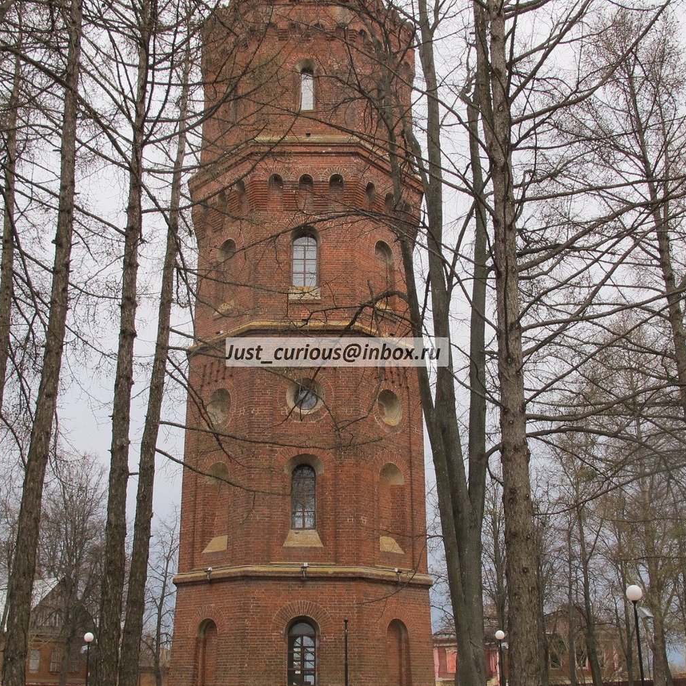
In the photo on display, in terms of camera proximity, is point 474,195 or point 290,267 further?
point 290,267

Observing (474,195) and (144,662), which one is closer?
(474,195)

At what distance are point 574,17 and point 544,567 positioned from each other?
28.7 m

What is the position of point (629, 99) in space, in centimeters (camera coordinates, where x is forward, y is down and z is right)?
(1347, -387, 454)

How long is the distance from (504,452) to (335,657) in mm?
10653

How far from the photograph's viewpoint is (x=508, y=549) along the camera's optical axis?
291 inches

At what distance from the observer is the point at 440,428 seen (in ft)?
34.4

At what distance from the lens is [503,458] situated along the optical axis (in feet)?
25.5

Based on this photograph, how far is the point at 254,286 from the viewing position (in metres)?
11.6

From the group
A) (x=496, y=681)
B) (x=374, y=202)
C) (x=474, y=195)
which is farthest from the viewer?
(x=496, y=681)

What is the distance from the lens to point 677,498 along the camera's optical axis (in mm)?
13212

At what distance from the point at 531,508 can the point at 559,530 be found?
22.3 metres

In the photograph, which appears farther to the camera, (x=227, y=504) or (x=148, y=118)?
(x=227, y=504)

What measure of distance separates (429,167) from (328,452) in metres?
7.97

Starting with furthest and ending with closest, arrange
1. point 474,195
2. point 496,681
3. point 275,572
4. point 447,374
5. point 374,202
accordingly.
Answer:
1. point 496,681
2. point 374,202
3. point 275,572
4. point 447,374
5. point 474,195

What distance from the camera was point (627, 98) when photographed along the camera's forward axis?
1350cm

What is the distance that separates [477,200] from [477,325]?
2.71m

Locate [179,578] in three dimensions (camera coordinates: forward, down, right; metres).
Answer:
(18.59, 5.21, -3.62)

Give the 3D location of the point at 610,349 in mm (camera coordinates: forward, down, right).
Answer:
(12890, 104, 4072)

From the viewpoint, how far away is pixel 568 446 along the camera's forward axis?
14224mm

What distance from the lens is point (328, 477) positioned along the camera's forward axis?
721 inches

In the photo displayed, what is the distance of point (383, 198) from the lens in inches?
813

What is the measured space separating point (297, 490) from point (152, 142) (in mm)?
9563
